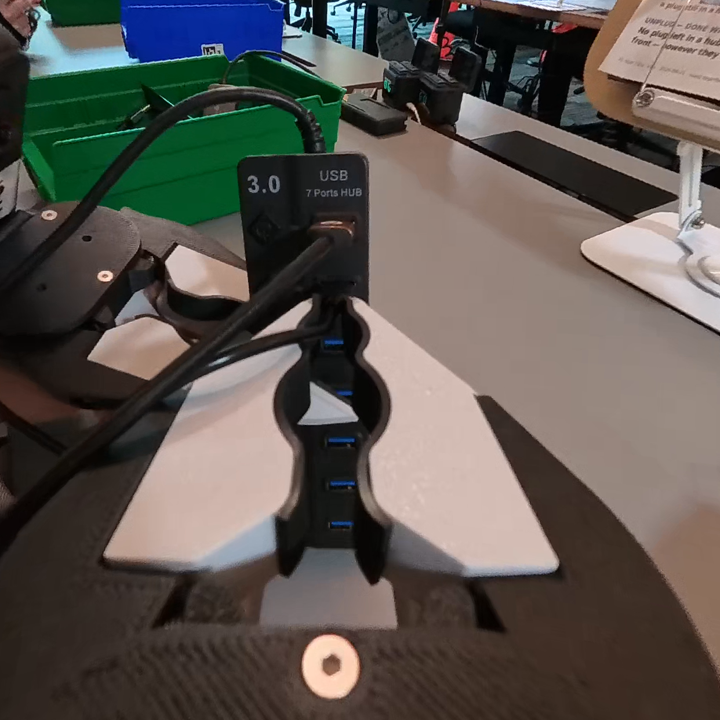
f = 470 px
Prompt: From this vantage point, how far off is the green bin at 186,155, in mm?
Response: It's 402 millimetres away.

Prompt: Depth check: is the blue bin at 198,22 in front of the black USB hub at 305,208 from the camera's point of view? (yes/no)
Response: No

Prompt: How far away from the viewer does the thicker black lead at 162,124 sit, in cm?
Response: Around 16 centimetres.

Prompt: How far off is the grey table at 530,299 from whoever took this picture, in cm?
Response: Around 40 centimetres.

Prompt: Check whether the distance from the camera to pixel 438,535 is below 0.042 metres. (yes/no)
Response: No

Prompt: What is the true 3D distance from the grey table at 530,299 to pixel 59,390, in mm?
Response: Around 352 millimetres, point to point.

